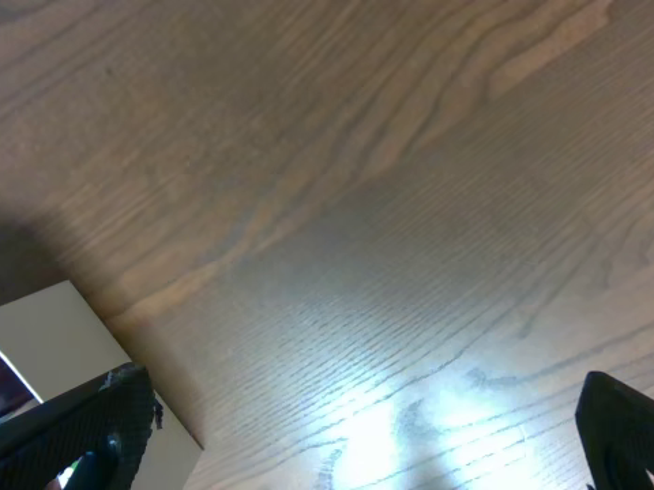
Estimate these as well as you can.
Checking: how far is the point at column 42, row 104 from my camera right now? 35.7 cm
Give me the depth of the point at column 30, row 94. 35.7 cm
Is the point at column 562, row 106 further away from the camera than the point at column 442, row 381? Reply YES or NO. NO
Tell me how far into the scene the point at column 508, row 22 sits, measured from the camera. 31.3 cm
